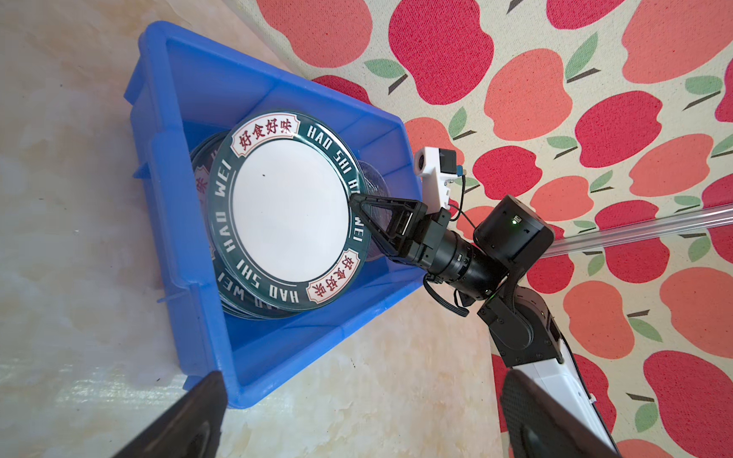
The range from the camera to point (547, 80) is 47.5 cm.
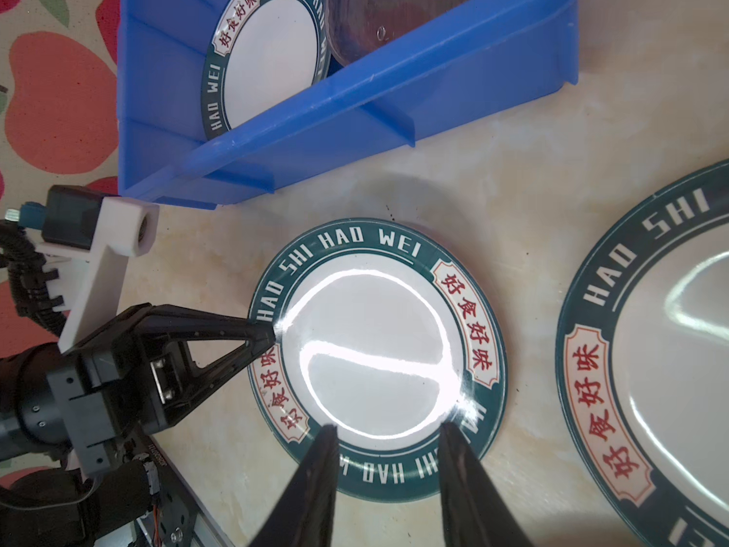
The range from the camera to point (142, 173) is 30.8 cm.
